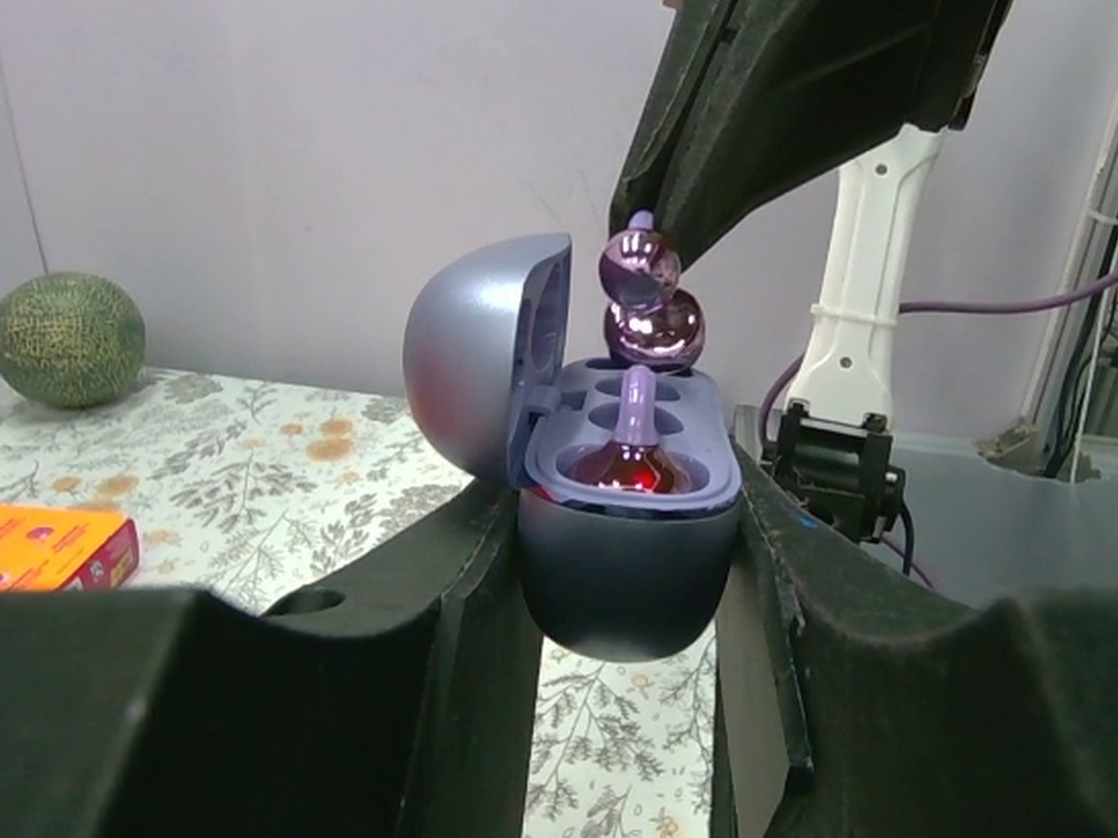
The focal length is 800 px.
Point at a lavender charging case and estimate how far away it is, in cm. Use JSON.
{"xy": [624, 571], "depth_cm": 8.8}
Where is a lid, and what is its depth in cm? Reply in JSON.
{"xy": [487, 321], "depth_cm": 9.3}
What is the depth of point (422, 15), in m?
0.706
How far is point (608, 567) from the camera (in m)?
0.088
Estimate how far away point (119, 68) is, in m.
0.753
